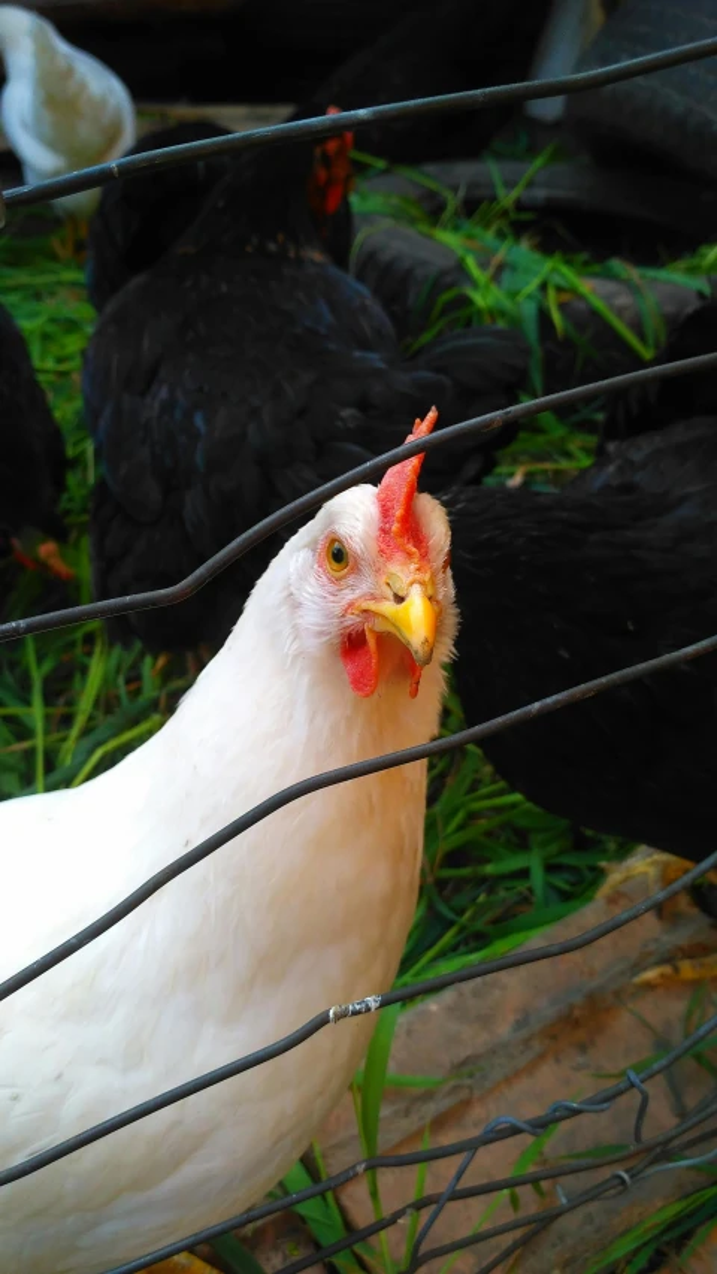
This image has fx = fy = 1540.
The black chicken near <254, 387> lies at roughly 0.74 m from the camera.
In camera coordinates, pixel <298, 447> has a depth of 0.73 m.
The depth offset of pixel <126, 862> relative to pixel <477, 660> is -0.17 m.
